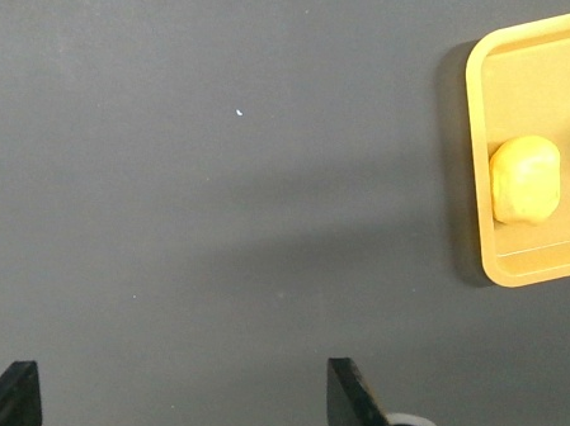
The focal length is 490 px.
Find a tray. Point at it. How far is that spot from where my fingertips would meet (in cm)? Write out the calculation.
Where the fingertips would meet: at (185, 391), depth ≈ 16.4 cm
Tray: at (543, 76), depth ≈ 48.6 cm
Forward = object depth - fingertip depth = 48.6 - 16.4 = 32.2 cm
Right of the fingertips ≈ 33.7 cm
Down from the fingertips ≈ -19.1 cm
Straight-line distance = √(forward² + right² + down²) = √(32.2² + 33.7² + (-19.1)²) = 50.4 cm
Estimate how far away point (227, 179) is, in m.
0.50
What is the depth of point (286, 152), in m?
0.50
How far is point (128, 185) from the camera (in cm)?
50.0
